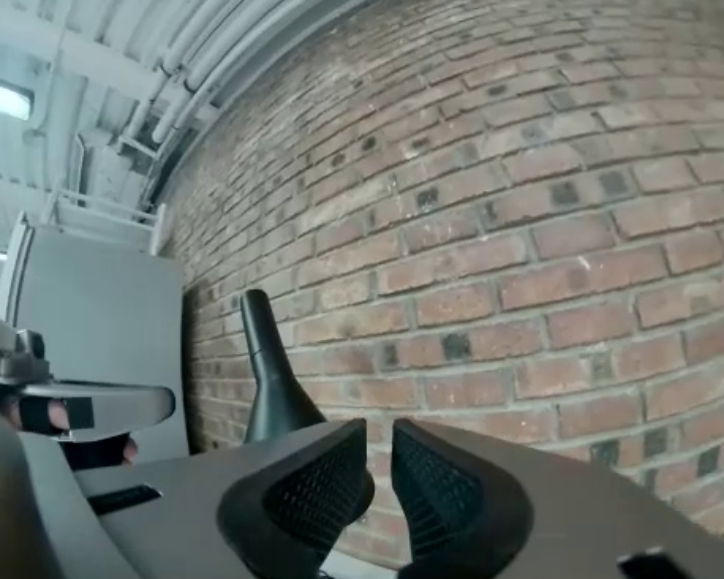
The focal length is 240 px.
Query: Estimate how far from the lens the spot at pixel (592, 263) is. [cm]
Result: 22.6 cm from the camera.
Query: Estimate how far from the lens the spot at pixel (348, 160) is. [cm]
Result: 47.7 cm from the camera.
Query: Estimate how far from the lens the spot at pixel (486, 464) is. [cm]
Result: 6.0 cm from the camera.
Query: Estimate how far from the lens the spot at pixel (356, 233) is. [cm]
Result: 43.2 cm from the camera.
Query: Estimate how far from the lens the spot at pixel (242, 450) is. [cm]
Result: 7.0 cm from the camera.
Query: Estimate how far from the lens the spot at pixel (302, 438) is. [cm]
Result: 8.9 cm from the camera.
